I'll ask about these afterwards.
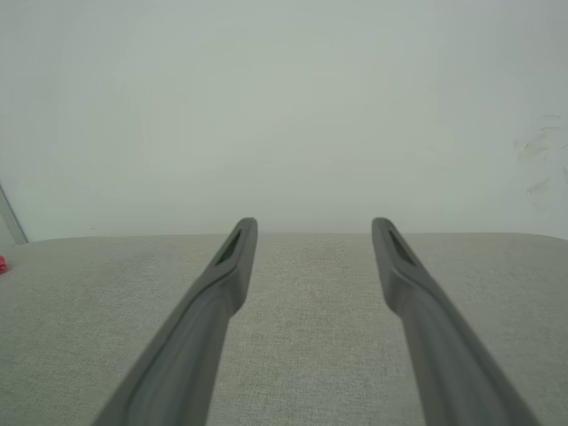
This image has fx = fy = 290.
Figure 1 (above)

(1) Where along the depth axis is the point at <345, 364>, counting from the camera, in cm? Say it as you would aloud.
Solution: Twenty-five centimetres.
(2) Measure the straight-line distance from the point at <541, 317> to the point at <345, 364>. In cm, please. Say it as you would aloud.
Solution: Twenty-one centimetres.
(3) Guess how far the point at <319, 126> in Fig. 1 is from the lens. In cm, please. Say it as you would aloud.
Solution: Sixty centimetres.
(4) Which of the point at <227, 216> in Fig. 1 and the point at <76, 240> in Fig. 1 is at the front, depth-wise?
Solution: The point at <76, 240> in Fig. 1.
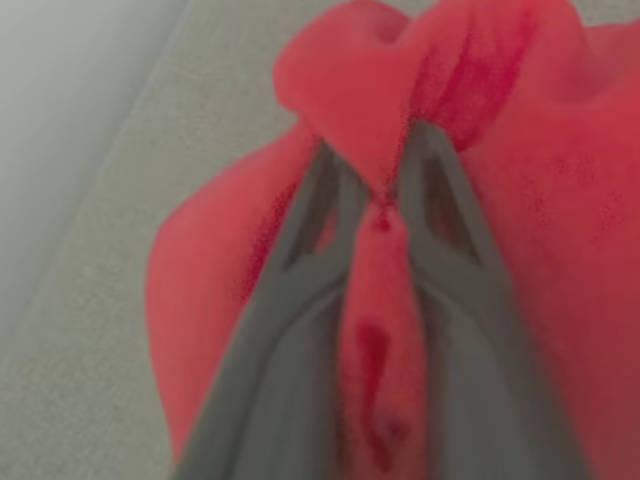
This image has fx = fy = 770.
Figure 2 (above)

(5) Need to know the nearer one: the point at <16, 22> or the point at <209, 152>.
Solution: The point at <209, 152>.
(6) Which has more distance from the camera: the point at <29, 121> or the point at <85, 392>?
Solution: The point at <29, 121>.
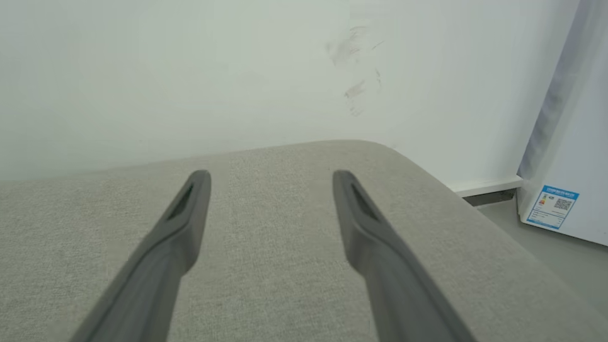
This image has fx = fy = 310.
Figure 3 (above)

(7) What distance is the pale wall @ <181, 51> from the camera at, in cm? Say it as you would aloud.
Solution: Fifty-one centimetres.
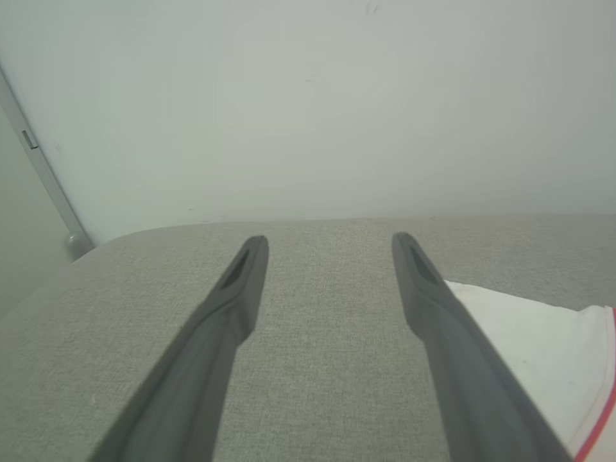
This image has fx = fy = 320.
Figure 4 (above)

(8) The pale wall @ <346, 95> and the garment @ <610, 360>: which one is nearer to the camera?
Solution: The garment.
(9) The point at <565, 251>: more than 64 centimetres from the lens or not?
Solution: No.
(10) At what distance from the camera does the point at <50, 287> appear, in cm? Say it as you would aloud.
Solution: Thirty-seven centimetres.
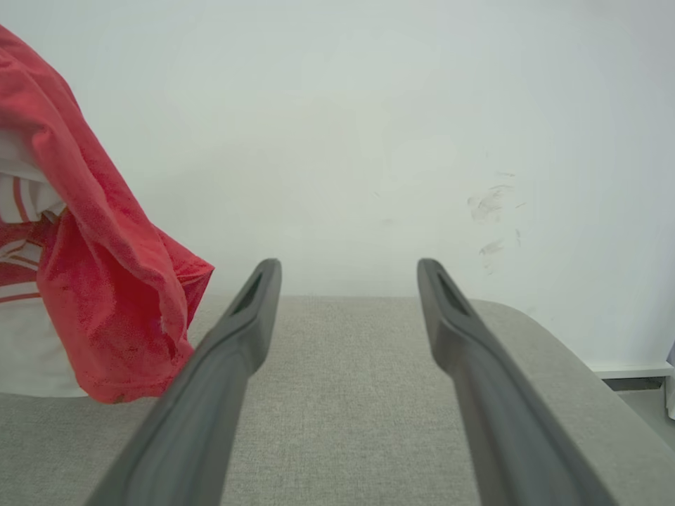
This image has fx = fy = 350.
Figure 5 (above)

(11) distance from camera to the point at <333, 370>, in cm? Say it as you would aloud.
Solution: Thirty-four centimetres.
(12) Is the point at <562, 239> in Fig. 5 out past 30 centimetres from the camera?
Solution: Yes.
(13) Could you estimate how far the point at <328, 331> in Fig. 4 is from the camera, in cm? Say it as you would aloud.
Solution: Twenty-four centimetres.
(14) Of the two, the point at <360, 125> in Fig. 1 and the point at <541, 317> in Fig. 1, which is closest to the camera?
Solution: The point at <541, 317> in Fig. 1.
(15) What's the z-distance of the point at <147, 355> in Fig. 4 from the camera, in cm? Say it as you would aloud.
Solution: Twenty-five centimetres.
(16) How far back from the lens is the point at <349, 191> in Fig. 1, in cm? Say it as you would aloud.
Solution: Sixty-four centimetres.
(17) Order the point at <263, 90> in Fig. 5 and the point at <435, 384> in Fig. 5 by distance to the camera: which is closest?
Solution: The point at <435, 384> in Fig. 5.
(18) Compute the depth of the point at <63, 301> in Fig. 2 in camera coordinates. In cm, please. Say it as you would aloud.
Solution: Forty-four centimetres.
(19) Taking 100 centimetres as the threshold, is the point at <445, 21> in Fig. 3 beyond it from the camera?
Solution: No.
